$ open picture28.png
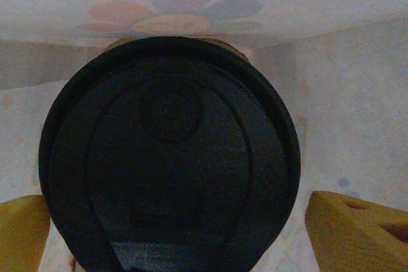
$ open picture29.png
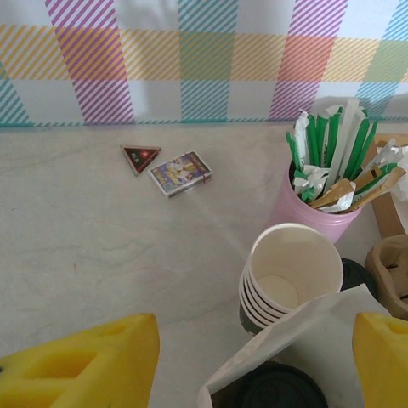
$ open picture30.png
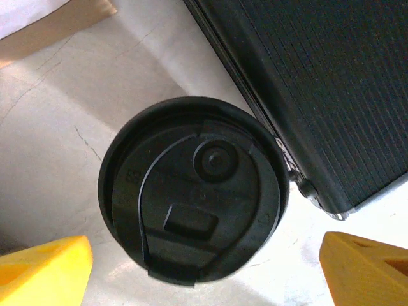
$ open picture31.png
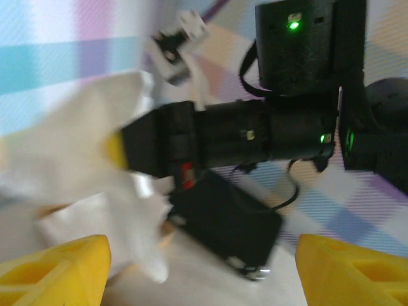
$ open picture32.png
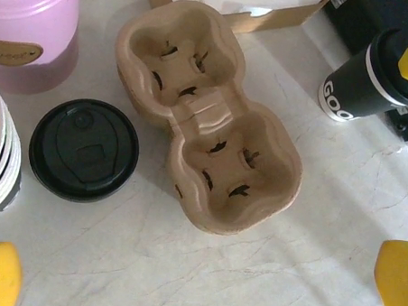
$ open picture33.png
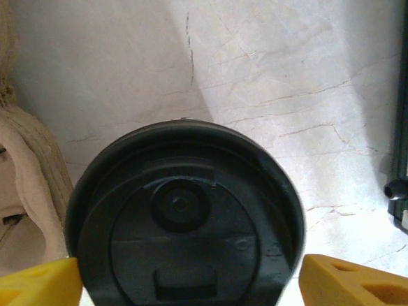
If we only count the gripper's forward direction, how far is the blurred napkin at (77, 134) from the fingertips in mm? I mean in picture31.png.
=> 151 mm
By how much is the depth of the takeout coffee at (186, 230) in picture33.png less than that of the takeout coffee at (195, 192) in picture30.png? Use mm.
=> 21 mm
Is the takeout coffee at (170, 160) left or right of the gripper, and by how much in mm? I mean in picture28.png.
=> Left by 2 mm
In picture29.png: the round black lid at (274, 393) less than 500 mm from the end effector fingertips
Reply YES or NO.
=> YES
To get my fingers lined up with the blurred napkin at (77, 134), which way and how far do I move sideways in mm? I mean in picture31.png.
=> Left by 117 mm
